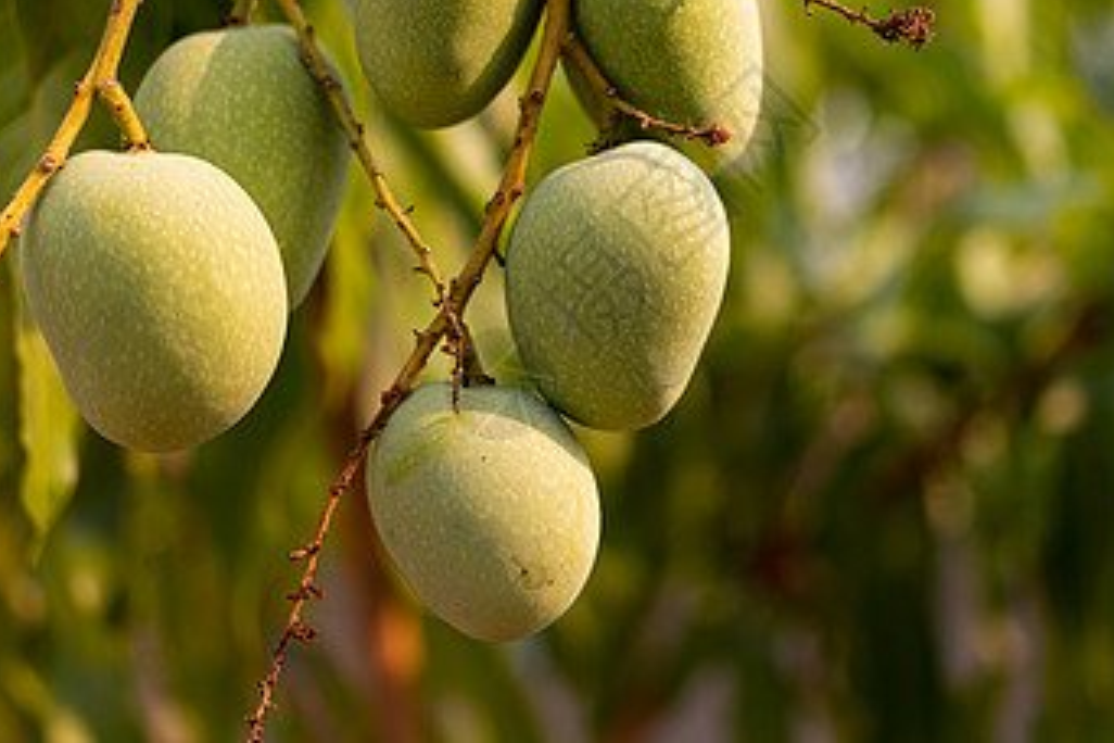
the brown branch located at (636, 112) / the narrow leaf located at (43, 431) distance	32 cm
greater camera distance (the narrow leaf located at (43, 431), the cluster of mango located at (574, 246))	the narrow leaf
camera-to-surface at (493, 480) distance	73 cm
depth order the surface at (447, 158) vs the surface at (180, 304) - farther	the surface at (447, 158)
